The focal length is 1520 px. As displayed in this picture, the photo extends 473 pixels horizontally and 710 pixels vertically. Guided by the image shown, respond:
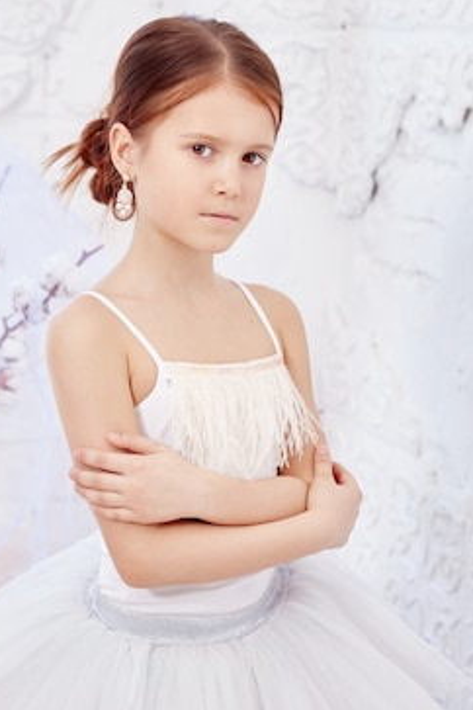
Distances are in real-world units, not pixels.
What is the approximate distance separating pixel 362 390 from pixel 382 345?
89mm

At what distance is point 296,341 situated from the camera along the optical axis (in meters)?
1.71

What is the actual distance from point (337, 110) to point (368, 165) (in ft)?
0.58

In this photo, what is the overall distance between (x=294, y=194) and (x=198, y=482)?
0.97 metres

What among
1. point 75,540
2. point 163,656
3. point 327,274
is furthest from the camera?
point 327,274

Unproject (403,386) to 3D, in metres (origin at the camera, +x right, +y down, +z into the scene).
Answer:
(0.23, 0.04, 2.11)

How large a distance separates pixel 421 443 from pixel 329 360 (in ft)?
1.14

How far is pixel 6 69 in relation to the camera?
2.61 m

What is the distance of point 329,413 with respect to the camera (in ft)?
7.76

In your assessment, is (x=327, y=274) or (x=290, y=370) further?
(x=327, y=274)

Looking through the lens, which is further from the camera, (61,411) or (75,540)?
(75,540)

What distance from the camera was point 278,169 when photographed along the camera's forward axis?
7.79 feet

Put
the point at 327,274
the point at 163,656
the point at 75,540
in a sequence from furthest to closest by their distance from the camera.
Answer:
the point at 327,274 > the point at 75,540 > the point at 163,656

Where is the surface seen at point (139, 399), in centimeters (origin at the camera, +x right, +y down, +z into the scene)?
(-10, 5, 154)

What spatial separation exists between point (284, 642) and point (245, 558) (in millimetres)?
124

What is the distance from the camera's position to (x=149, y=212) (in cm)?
155

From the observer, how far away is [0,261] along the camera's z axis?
6.39 feet

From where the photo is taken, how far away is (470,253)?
1892 mm

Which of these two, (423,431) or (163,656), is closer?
(163,656)

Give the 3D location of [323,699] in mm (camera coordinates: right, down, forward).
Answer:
(86, 341, 1517)

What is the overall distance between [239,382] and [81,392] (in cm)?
18

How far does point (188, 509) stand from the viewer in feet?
4.87

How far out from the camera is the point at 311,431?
5.41 feet
